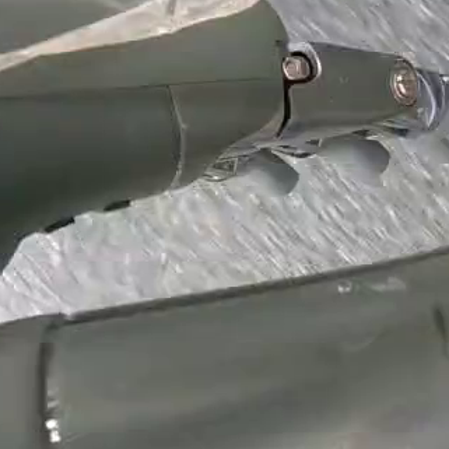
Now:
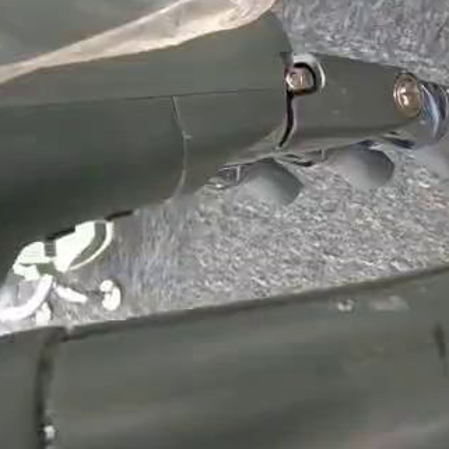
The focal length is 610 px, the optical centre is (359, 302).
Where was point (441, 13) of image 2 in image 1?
out of view
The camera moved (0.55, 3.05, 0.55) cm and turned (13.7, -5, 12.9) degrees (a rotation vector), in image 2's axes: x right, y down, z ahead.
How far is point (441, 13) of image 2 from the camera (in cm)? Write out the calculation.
Same point in image 1: out of view, so can't triangulate
Depth by eye ≈ 51.5 cm
